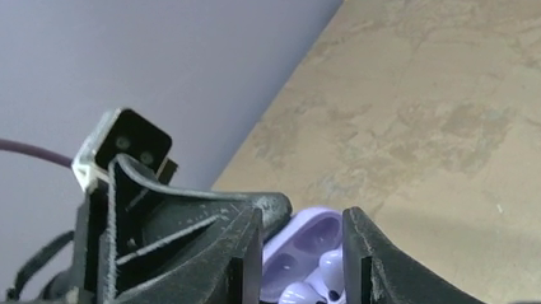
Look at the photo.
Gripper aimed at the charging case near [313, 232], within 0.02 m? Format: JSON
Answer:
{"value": false}
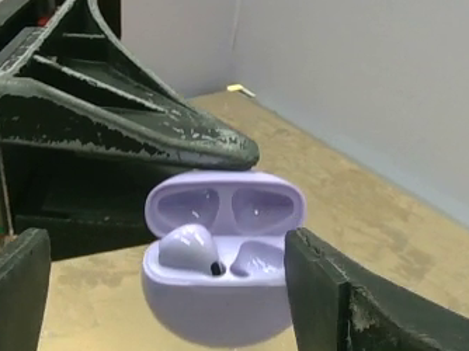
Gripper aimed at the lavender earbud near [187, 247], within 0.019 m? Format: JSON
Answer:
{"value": true}
